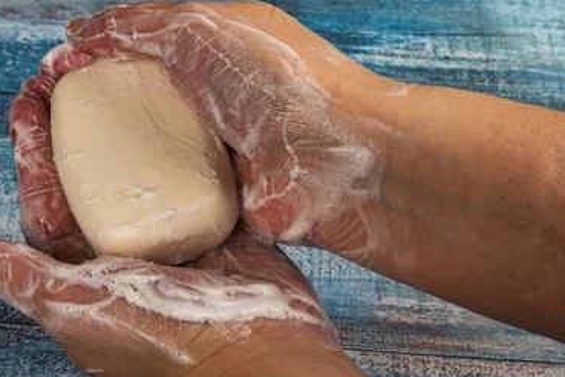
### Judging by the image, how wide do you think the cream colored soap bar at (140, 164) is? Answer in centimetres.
6.5 cm

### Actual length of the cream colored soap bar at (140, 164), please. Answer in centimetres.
9.2 cm

